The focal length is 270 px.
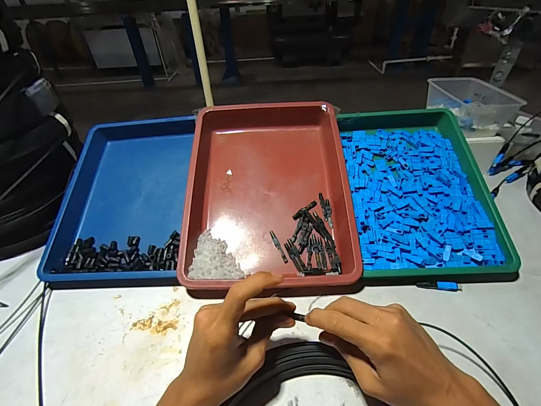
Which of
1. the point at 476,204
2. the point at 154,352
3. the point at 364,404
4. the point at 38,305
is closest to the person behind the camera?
the point at 364,404

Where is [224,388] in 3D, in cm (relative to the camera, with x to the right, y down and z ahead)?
(-4.2, 16.8, 24.4)

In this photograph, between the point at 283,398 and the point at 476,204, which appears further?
the point at 476,204

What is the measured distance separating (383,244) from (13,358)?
532 millimetres

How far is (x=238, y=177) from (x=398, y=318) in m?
0.357

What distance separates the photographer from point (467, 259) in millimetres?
398

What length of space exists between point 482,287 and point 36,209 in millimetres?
742

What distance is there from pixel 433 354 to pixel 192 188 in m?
0.381

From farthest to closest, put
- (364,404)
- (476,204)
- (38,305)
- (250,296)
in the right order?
(476,204) → (38,305) → (364,404) → (250,296)

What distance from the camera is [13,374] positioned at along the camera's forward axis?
0.329 metres

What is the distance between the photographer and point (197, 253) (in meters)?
0.419

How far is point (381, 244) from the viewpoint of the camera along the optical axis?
1.379ft

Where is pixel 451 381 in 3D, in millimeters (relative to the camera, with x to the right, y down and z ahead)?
(155, 153, 230)

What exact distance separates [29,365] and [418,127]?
72.5 cm

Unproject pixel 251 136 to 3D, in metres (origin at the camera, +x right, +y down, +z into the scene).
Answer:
(-0.040, -0.137, 0.556)

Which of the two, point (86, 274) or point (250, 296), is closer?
point (250, 296)

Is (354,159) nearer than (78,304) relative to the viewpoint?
No

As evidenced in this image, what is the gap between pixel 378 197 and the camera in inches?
18.58

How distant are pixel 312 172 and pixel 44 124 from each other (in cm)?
47.4

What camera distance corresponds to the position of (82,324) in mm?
380

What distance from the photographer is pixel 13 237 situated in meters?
0.494

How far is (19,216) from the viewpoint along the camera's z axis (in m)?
0.459

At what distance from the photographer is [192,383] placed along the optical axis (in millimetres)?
239
